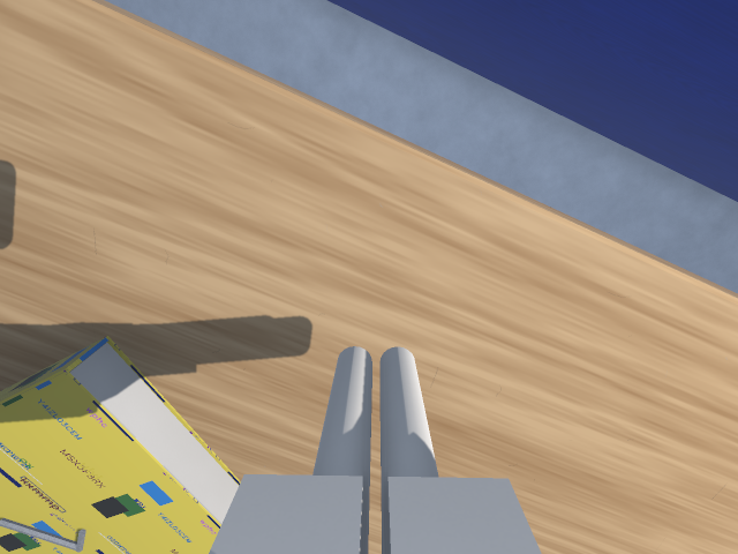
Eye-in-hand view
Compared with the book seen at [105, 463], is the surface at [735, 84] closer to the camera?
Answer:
No.
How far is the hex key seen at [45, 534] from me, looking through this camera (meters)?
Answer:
~0.205 m.
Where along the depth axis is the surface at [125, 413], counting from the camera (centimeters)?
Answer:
~17.5 cm.
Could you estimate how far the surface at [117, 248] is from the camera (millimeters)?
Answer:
~162 mm.
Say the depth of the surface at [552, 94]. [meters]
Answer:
~0.545 m.
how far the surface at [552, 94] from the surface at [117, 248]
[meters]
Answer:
~0.591 m.
